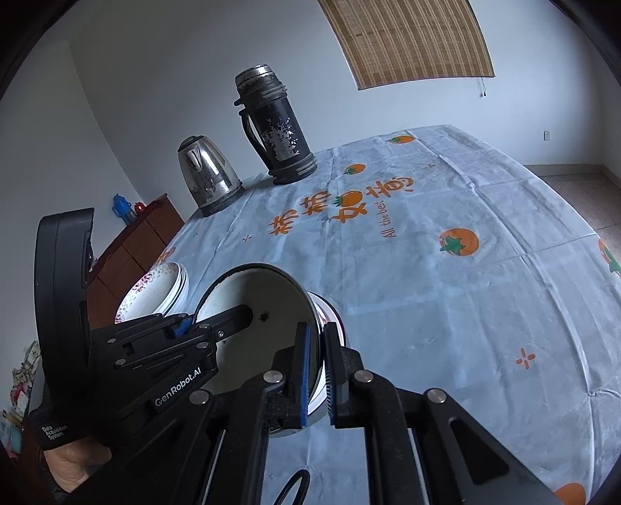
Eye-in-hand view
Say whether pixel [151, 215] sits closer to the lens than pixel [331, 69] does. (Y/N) N.
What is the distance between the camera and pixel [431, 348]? Looks like 0.184 m.
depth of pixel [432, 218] About 0.306 m from the camera.
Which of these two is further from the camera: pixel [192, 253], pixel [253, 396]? Pixel [192, 253] is farther.
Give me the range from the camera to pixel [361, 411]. Estimated at 0.067 m.
